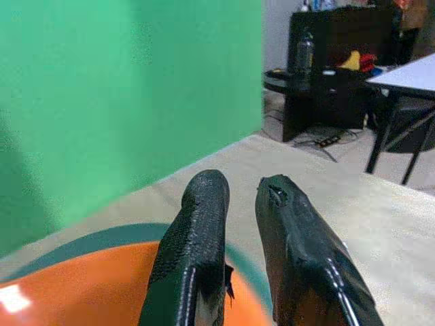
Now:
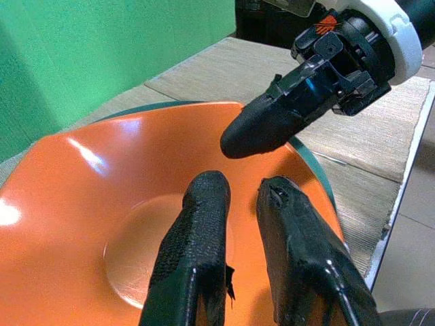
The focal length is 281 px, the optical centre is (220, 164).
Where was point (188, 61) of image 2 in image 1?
[206, 160]
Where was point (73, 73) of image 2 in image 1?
[79, 176]
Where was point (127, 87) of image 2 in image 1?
[136, 186]
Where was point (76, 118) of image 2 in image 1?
[76, 217]
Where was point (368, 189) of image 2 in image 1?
out of view
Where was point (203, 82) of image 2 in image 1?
hidden
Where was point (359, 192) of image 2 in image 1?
out of view
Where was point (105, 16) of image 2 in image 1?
[119, 125]
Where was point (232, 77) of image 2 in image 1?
[244, 183]
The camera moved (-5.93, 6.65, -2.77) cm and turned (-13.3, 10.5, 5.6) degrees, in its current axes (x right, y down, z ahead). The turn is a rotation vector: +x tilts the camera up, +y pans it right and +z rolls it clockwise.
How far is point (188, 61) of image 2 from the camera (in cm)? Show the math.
Same point in image 1: (206, 160)
Lens distortion: small
Corrected for the turn = (206, 160) rotated by (13.3, -10.5, -5.6) degrees = (148, 96)
Shift in x = 148 - 188 = -40 px
Pixels from centre = 148 - 220 = -72 px
Depth = (focal length × move right - pixels from centre × move ahead) / shift = (281 × (-5.93) - (-72) × (-2.77)) / (-40) = (-1666.33 - 199.44) / (-40) = -1865.77 / (-40) = 46.6 cm
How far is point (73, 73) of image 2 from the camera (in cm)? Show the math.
Same point in image 1: (79, 176)
Lens distortion: small
Corrected for the turn = (79, 176) rotated by (13.3, -10.5, -5.6) degrees = (4, 126)
Shift in x = 4 - 73 = -69 px
Pixels from centre = 4 - 220 = -216 px
Depth = (focal length × move right - pixels from centre × move ahead) / shift = (281 × (-5.93) - (-216) × (-2.77)) / (-69) = (-1666.33 - 598.32) / (-69) = -2264.65 / (-69) = 32.8 cm
